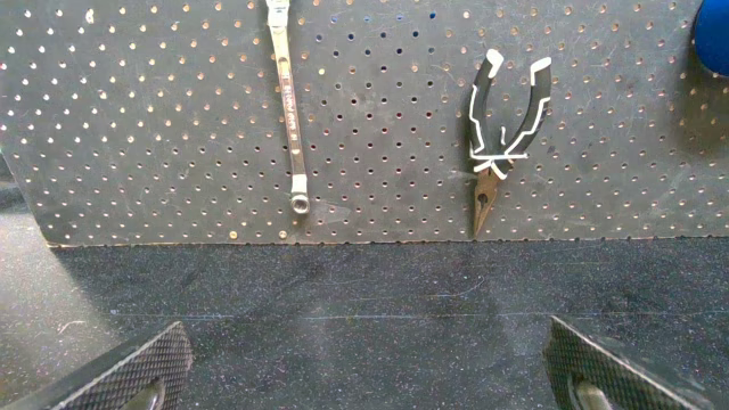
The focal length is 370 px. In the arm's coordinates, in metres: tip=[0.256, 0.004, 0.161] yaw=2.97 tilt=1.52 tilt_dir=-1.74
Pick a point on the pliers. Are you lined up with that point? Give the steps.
Pliers: at (481, 109)
Going straight down, the gripper lands: below the image
Error right in the image ≈ 0.085 m
Error up in the image ≈ 0.236 m
Image right, in the arm's axes = (cos(yaw), sin(yaw)) = (cos(2.97), sin(2.97)) = (-0.985, 0.171)
Image up, in the arm's axes = (-sin(yaw), cos(yaw)) = (-0.171, -0.985)
Move = error right × image right + error up × image up = 0.085 × (-0.985, 0.171) + 0.236 × (-0.171, -0.985) = (-0.124, -0.218) m
Target = tip + move = (0.256, 0.004) + (-0.124, -0.218) = (0.132, -0.214) m
Distance to move = √((-0.124)² + (-0.218)²) = 0.251 m
Lined up (within 0.02 m)? 0.251 ≥ 0.02, so no
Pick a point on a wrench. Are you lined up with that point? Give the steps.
Wrench: at (289, 108)
Going straight down, the gripper lands: below the image
Error right in the image ≈ -0.071 m
Error up in the image ≈ 0.238 m
Image right, in the arm's axes = (cos(yaw), sin(yaw)) = (cos(2.97), sin(2.97)) = (-0.985, 0.171)
Image up, in the arm's axes = (-sin(yaw), cos(yaw)) = (-0.171, -0.985)
Move = error right × image right + error up × image up = -0.071 × (-0.985, 0.171) + 0.238 × (-0.171, -0.985) = (0.029, -0.247) m
Target = tip + move = (0.256, 0.004) + (0.029, -0.247) = (0.285, -0.243) m
Distance to move = √(0.029² + (-0.247)²) = 0.249 m
Lined up (within 0.02 m)? 0.249 ≥ 0.02, so no
